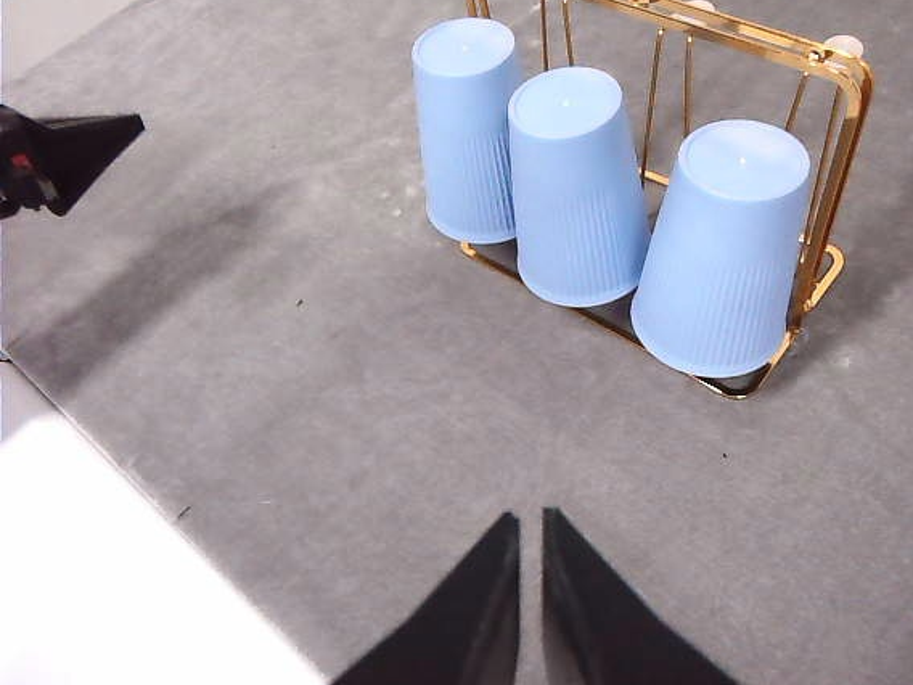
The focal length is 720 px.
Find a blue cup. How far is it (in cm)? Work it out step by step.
Location: (466, 61)
Edge pixels: (462, 18), (483, 244)
Apparent size = √((483 - 462)² + (244 - 18)²) = 227 px
Real size ≈ 12.4 cm
Depth = focal length · real size / apparent size = 720 · 12.4 / 227 = 39.3 cm
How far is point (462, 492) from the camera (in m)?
0.41
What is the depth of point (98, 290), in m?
0.54
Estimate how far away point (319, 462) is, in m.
0.43
